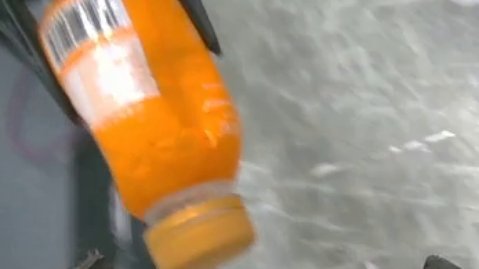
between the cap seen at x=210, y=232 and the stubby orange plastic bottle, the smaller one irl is the cap.
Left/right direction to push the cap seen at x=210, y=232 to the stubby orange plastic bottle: left.
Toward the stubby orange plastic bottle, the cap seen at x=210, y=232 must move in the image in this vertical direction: up.
